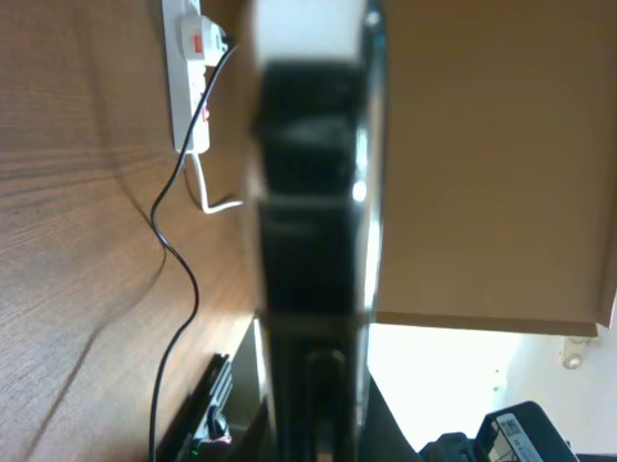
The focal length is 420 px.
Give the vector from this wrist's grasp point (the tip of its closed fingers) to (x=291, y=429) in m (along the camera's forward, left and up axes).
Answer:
(-0.033, 0.008, 0.004)

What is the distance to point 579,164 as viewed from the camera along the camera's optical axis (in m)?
0.837

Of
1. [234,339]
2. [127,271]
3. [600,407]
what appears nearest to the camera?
[127,271]

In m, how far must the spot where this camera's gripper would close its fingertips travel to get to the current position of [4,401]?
0.271

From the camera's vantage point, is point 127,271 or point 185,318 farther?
point 185,318

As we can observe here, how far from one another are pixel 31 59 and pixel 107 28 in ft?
0.344

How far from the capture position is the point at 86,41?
1.135ft

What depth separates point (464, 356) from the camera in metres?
2.560

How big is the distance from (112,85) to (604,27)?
884mm

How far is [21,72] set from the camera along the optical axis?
28.1 cm

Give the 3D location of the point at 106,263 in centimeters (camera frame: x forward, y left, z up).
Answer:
(37.5, 17.6, -2.9)

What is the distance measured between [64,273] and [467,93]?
0.784 metres

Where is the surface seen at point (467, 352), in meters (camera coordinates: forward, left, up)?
(2.554, -0.998, -0.762)

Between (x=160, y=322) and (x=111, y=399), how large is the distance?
10.5cm

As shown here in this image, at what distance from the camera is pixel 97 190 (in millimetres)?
360

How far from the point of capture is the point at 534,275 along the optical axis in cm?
91.0

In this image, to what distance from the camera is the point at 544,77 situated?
804 millimetres

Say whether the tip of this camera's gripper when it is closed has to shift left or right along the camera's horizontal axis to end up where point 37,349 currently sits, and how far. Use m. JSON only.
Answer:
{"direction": "left", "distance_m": 0.191}

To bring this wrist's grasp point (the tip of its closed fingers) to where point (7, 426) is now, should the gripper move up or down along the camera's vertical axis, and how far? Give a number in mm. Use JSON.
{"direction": "down", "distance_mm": 90}

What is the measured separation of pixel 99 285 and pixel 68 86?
0.161 metres

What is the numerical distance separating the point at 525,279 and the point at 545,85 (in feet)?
1.370

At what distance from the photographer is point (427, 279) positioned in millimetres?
946

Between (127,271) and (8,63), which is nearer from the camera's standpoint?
(8,63)

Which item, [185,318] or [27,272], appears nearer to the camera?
[27,272]

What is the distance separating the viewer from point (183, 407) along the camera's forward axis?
54.5 centimetres

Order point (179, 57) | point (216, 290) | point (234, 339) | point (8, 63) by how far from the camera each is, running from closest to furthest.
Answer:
1. point (8, 63)
2. point (179, 57)
3. point (216, 290)
4. point (234, 339)

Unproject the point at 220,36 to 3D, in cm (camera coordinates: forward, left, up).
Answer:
(49.2, 10.2, 22.7)
